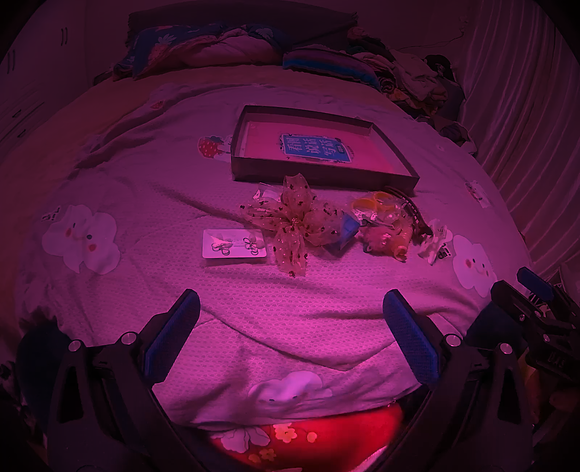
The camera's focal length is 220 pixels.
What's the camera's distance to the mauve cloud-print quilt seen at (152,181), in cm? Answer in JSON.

{"result_cm": 26.6}

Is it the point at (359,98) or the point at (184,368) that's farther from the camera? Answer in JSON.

{"result": "point at (359,98)"}

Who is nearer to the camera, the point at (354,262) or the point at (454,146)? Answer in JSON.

{"result": "point at (354,262)"}

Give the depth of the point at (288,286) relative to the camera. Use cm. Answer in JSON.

{"result_cm": 20.6}

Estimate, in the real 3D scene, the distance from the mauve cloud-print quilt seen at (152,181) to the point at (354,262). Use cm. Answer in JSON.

{"result_cm": 28.6}

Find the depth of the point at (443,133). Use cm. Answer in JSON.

{"result_cm": 125.5}

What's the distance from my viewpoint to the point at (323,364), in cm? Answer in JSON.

{"result_cm": 18.5}

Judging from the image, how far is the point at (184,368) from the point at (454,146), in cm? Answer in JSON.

{"result_cm": 92.5}

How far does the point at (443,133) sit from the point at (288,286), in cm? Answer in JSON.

{"result_cm": 174.4}

